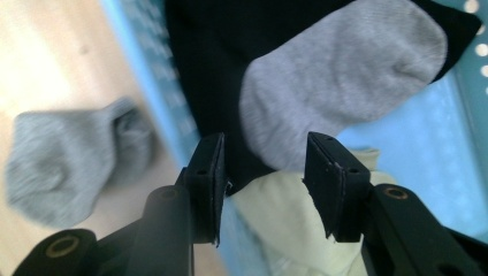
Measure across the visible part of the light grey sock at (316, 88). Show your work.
Real size ≈ 13.7 cm
Opposite edges: (245, 137), (426, 15)
Apparent size = √((426 − 245)² + (137 − 15)²) = 218 px
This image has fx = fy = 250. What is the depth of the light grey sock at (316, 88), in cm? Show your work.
Depth = focal length × real size / apparent size = 250 × 13.7 / 218 = 15.7 cm
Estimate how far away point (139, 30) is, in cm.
11.5
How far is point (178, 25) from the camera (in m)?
0.166
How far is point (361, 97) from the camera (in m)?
0.168
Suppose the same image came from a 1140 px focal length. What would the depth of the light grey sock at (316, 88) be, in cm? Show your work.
Depth = focal length × real size / apparent size = 1140 × 13.7 / 218 = 71.6 cm
